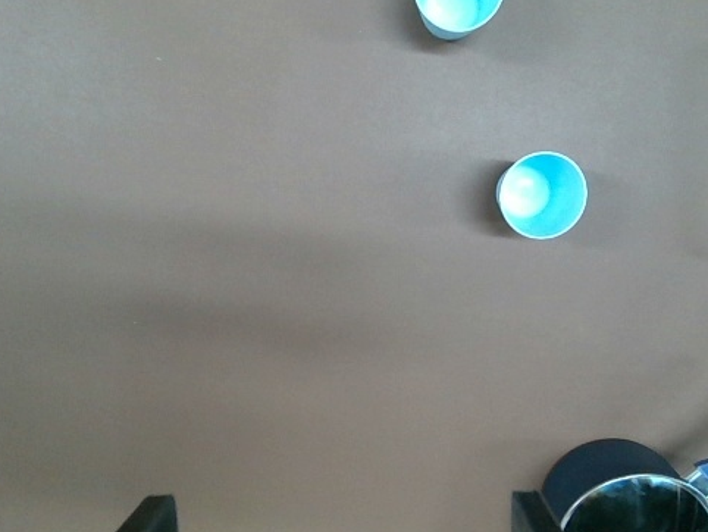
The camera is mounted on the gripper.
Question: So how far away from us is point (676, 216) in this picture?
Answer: About 56.6 centimeters

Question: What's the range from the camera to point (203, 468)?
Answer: About 65.7 centimeters

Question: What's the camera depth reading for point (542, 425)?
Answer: About 61.6 centimeters

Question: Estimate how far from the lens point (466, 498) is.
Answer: About 63.8 centimeters

